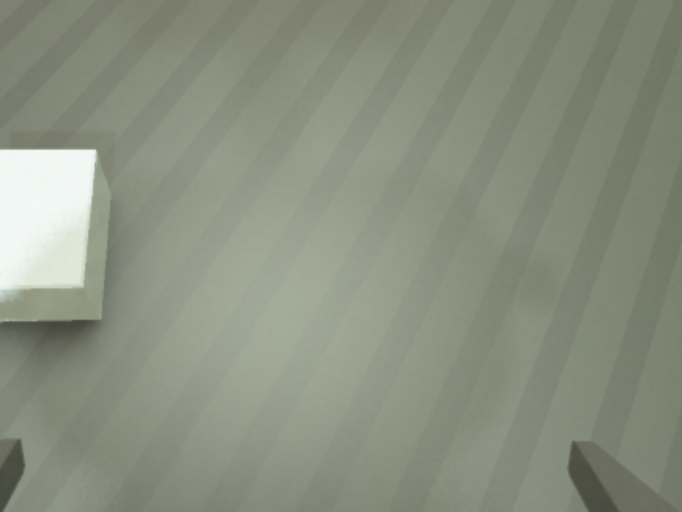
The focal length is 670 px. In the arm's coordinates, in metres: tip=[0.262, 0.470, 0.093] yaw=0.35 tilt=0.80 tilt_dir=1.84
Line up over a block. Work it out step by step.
Block: at (33, 237)
Where the gripper would land if lowered straight down: (265, 492)
Offset right in the picture ≈ -0.062 m
Offset up in the picture ≈ 0.058 m
Picture right, in the arm's axes = (cos(yaw), sin(yaw)) = (cos(0.35), sin(0.35)) = (0.939, 0.343)
Picture up, in the arm's axes = (-sin(yaw), cos(yaw)) = (-0.343, 0.939)
Move = offset right × picture right + offset up × picture up = -0.062 × (0.939, 0.343) + 0.058 × (-0.343, 0.939) = (-0.078, 0.033) m
New position = tip + move = (0.262, 0.470) + (-0.078, 0.033) = (0.184, 0.503) m
Length of the move = √((-0.078)² + 0.033²) = 0.085 m
Lined up to begin with (within 0.02 m)? 0.085 ≥ 0.02, so no
